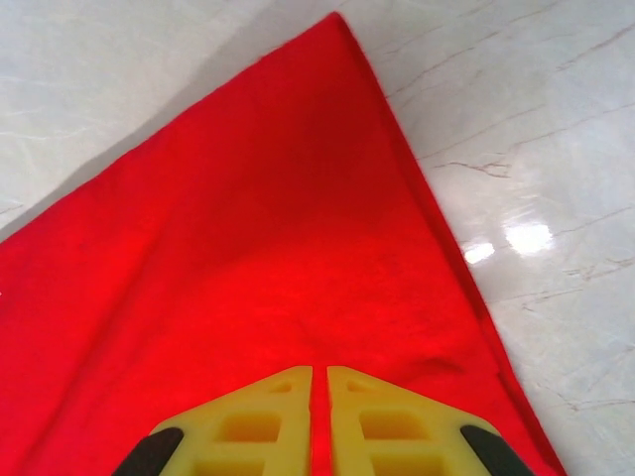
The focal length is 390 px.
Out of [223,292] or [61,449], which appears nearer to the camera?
[223,292]

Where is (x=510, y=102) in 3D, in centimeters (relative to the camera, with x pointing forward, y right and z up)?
(10.9, 5.6, 3.9)

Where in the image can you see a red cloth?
(319, 372)

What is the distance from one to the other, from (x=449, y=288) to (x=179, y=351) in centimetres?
10.8

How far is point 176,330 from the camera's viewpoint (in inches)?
6.07

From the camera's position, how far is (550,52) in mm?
103

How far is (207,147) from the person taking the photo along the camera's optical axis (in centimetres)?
12.4

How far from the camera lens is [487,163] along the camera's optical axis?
0.382 feet

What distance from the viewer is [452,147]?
11.6 cm

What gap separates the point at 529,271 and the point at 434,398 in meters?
0.060

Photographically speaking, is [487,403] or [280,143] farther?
[487,403]

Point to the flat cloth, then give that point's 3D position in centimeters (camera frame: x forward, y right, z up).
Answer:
[248, 228], at (13.3, -2.2, 0.4)

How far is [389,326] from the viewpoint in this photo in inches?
5.55

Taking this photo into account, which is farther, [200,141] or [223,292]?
[223,292]

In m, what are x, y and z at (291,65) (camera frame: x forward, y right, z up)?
(0.112, -0.006, 0.050)

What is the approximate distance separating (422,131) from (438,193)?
20 millimetres

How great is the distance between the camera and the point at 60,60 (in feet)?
0.398

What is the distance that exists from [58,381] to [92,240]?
7.7 centimetres

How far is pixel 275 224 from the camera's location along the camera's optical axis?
0.431 feet
